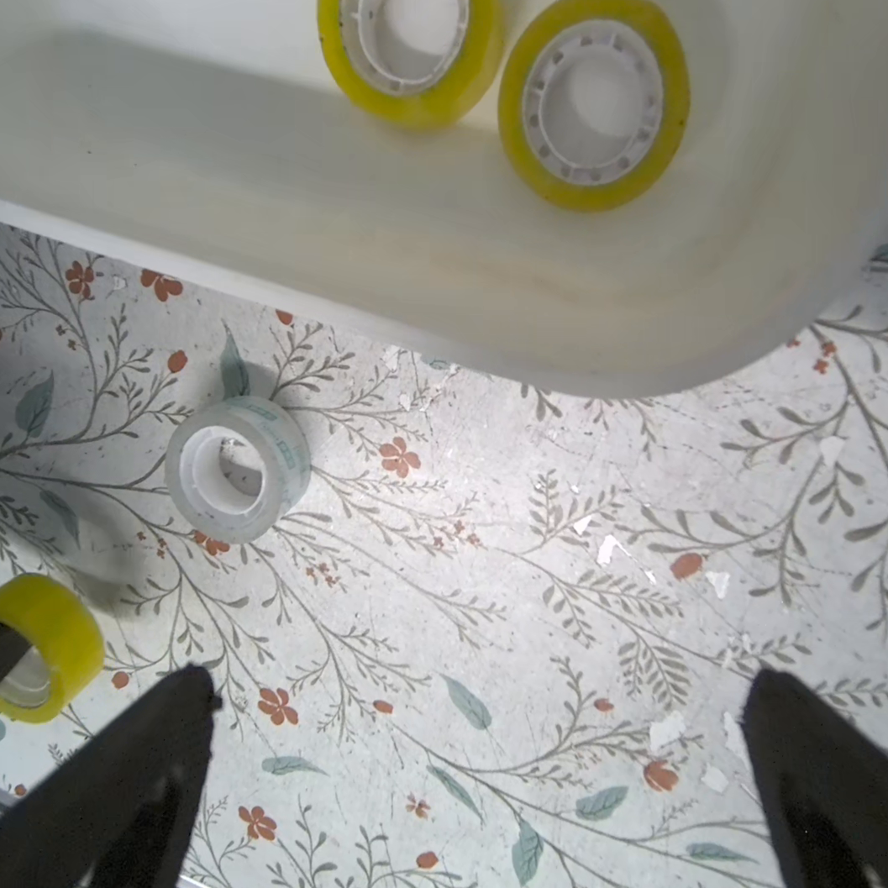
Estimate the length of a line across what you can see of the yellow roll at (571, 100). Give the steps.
Physical size: about 4.7 cm
Edge pixels: (499, 100), (689, 100)
Size in pixels = 689 - 499 = 190 px
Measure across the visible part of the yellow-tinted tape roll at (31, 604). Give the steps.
Physical size: about 4.7 cm
Edge pixels: (3, 584), (64, 706)
Size in pixels = sqrt((64 - 3)^2 + (706 - 584)^2) = 136 px
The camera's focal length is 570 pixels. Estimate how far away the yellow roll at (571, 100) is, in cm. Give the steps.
Depth = focal length * physical size / size in pixels = 570 * 4.7 / 190 = 14.1 cm
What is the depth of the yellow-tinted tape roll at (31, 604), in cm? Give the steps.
Depth = focal length * physical size / size in pixels = 570 * 4.7 / 136 = 19.7 cm
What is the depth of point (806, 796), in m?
0.08
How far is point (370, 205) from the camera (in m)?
0.18
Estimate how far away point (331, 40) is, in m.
0.15
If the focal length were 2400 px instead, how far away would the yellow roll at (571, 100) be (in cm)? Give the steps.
Depth = focal length * physical size / size in pixels = 2400 * 4.7 / 190 = 59.4 cm
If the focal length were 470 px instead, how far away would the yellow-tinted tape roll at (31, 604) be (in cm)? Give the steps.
Depth = focal length * physical size / size in pixels = 470 * 4.7 / 136 = 16.2 cm
